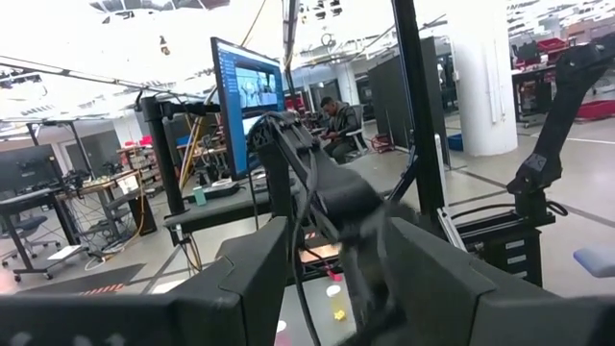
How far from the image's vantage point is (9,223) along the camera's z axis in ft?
11.45

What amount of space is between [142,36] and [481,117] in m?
4.43

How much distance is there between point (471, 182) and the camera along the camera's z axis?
3270 millimetres

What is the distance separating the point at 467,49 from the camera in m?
3.61

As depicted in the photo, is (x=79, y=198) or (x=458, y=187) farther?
(x=79, y=198)

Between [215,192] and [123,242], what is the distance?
11.802ft

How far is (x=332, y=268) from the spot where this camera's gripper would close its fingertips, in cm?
64.8

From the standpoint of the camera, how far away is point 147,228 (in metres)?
4.29

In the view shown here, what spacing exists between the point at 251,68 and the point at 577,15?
5172mm

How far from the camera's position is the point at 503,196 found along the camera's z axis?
278.3cm

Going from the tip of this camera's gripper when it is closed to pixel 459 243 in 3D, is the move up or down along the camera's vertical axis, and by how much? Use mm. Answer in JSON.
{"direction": "down", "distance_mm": 125}

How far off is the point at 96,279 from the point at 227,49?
10.531 feet

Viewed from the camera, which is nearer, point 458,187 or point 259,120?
point 259,120

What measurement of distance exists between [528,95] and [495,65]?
60.33 inches

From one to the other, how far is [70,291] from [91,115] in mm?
2579

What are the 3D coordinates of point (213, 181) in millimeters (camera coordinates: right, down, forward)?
(-413, 23, 1333)

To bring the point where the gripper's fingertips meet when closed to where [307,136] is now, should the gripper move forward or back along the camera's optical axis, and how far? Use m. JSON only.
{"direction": "forward", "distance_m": 0.335}

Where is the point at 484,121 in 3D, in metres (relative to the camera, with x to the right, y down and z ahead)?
(2.144, -0.667, 3.799)

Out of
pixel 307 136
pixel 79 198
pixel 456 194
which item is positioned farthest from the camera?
pixel 79 198

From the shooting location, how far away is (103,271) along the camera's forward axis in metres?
3.25

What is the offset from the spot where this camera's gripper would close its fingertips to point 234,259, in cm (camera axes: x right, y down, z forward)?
(-2.8, 0.1, -3.6)

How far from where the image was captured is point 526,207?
2.394ft

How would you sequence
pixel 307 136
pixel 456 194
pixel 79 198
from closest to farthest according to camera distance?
pixel 307 136 → pixel 456 194 → pixel 79 198

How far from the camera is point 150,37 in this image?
4.02m

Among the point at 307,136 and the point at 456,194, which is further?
the point at 456,194

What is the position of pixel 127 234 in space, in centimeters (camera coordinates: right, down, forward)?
(-245.0, 77.8, 413.7)

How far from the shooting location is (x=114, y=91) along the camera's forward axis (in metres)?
4.45
